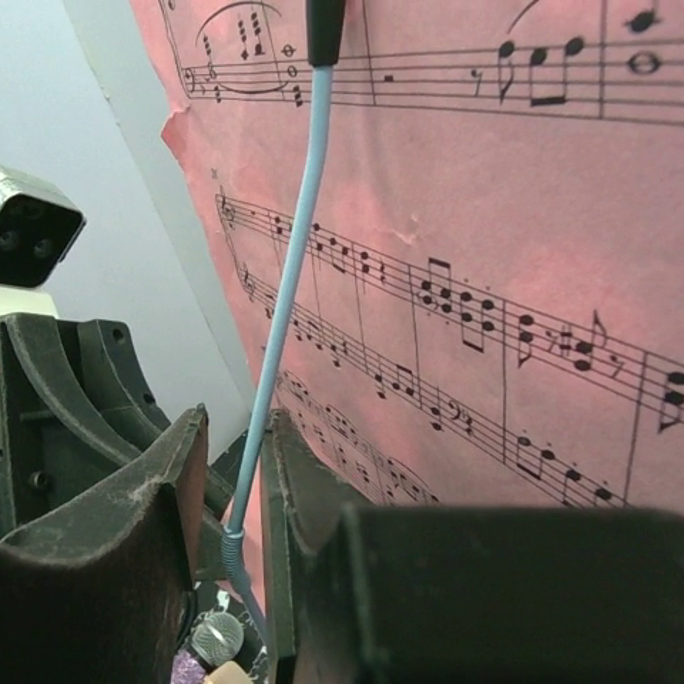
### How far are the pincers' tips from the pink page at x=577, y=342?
Approximately 9.0 centimeters.

